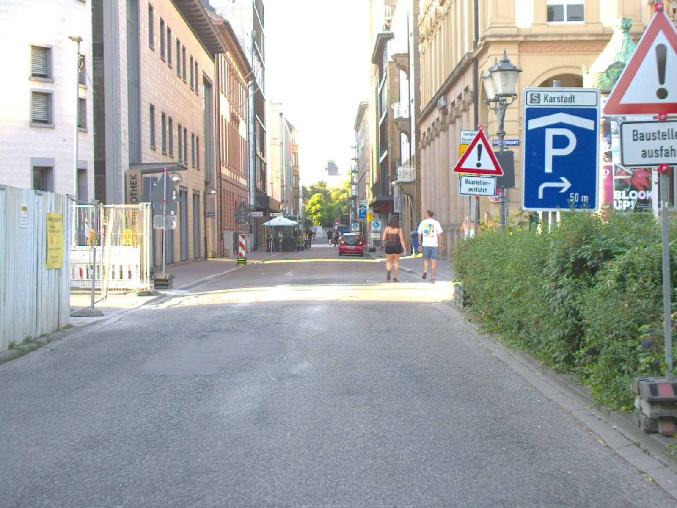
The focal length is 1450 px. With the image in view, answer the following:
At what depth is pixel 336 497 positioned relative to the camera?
835cm

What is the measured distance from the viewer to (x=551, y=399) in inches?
522

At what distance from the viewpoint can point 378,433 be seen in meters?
11.0

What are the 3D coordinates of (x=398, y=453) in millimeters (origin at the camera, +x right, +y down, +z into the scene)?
(413, 1366, 10009)

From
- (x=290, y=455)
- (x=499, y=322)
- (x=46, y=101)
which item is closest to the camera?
(x=290, y=455)

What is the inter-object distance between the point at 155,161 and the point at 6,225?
33.0 metres

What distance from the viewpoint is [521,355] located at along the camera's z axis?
16.8m

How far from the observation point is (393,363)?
54.3 feet

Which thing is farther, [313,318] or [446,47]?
[446,47]

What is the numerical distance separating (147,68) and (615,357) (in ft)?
124

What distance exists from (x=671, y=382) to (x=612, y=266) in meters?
2.57

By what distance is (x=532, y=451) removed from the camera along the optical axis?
10.2m

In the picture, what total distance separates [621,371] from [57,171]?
29193mm

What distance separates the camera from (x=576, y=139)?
62.1 feet

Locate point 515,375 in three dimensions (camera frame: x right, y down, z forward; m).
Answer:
(1.87, 1.27, 15.35)

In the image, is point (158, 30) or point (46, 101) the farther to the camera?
point (158, 30)

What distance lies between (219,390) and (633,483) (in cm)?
561

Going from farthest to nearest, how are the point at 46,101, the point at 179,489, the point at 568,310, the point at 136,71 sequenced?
the point at 136,71 > the point at 46,101 > the point at 568,310 > the point at 179,489

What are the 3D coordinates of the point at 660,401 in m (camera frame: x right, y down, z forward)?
(2.14, 0.97, 9.61)

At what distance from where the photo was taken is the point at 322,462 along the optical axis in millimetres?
9568

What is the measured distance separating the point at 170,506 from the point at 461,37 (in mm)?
53285

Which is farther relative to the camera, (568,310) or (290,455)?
(568,310)

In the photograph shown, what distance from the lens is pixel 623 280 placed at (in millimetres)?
11683
